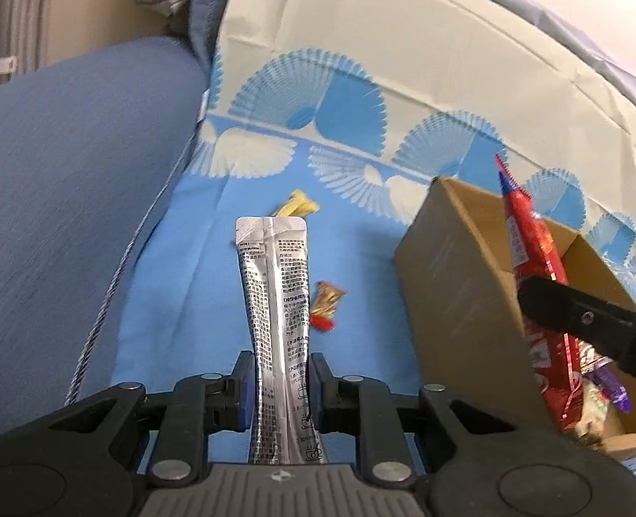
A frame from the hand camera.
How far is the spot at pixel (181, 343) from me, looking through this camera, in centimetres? 29.0
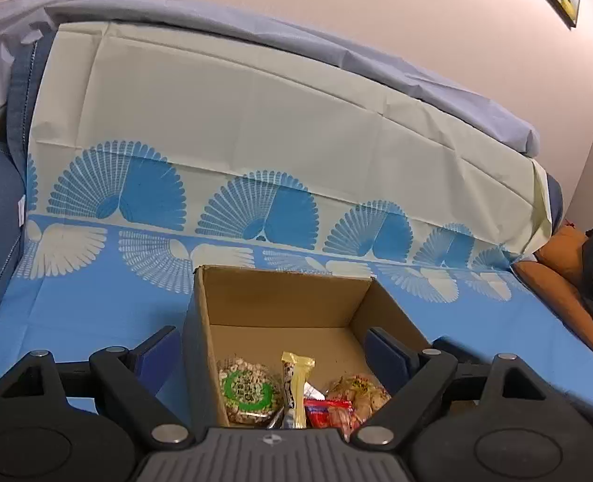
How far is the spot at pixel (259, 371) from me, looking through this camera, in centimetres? 40.6
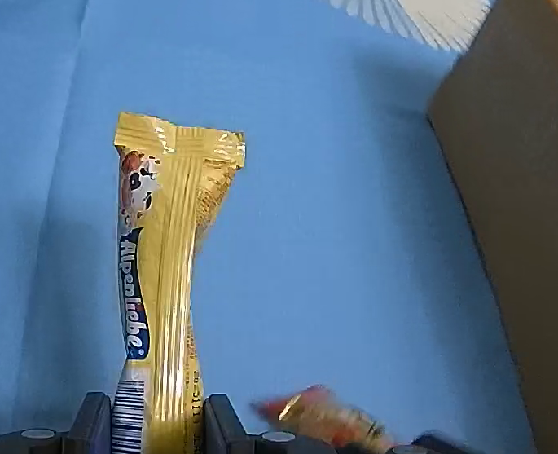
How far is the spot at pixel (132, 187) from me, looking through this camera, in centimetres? 16.4
